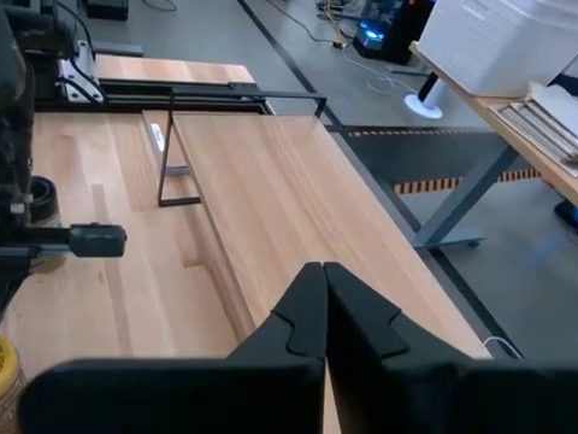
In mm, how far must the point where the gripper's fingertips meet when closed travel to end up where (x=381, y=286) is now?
269

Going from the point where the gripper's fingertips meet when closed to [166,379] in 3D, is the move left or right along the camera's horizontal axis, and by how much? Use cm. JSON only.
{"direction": "left", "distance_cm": 2.0}

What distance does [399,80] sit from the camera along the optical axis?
3.291m

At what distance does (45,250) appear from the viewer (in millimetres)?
257

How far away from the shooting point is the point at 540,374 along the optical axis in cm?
3.5

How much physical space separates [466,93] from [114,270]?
3.420 ft

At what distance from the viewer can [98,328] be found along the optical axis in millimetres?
406

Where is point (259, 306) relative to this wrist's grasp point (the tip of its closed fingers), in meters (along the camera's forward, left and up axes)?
(0.199, 0.032, -0.053)

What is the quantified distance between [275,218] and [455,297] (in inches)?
62.95

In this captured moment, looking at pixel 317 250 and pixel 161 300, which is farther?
pixel 161 300

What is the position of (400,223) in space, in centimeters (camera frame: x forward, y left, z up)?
(199.3, -56.4, -3.3)

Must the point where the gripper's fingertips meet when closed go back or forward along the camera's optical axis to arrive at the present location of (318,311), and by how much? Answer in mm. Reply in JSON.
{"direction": "back", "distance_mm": 35}

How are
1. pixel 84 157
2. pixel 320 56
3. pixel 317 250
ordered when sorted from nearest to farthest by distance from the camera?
pixel 317 250 → pixel 84 157 → pixel 320 56

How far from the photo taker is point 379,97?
295.3 cm

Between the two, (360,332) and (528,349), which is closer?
(360,332)

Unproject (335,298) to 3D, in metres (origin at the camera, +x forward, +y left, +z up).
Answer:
(0.082, -0.010, -0.017)

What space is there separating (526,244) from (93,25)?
9.463 ft

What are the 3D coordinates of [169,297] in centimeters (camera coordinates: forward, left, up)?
(45.5, 14.0, -9.3)

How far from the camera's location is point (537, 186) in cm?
274.4

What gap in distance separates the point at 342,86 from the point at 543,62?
189.7cm

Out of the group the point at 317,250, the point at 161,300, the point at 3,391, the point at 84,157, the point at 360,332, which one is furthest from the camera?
the point at 84,157

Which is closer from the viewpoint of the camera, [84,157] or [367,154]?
[84,157]

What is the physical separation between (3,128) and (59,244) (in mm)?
79

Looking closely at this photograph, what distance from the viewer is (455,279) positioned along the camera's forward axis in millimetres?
1826

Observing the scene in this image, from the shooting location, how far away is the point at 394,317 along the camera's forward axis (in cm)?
7.2

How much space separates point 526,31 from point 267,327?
1.171 m

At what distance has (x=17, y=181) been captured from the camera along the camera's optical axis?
9.35 inches
